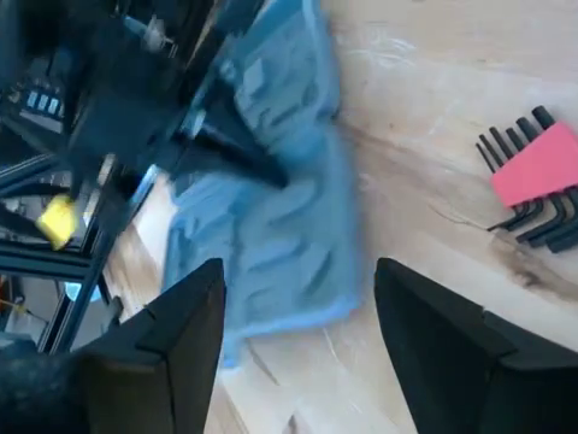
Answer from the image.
The case at (272, 206) lies roughly 18.4cm from the fingertips.
